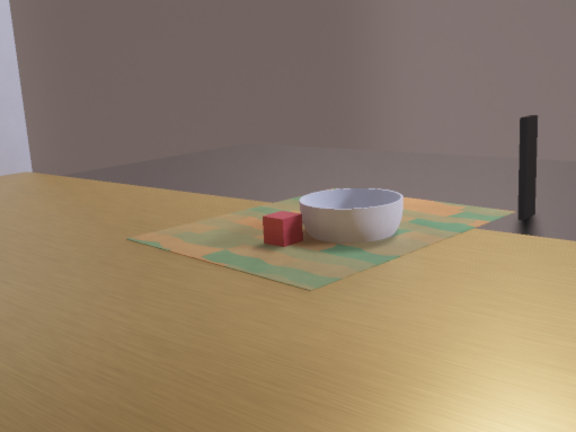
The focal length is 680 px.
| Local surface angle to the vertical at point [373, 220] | 6° |
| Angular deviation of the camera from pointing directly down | 77° |
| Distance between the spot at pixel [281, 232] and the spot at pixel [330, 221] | 53 millimetres |
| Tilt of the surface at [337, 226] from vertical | 10° |
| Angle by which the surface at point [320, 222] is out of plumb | 8° |
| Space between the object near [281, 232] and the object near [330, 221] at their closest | 5 millimetres |
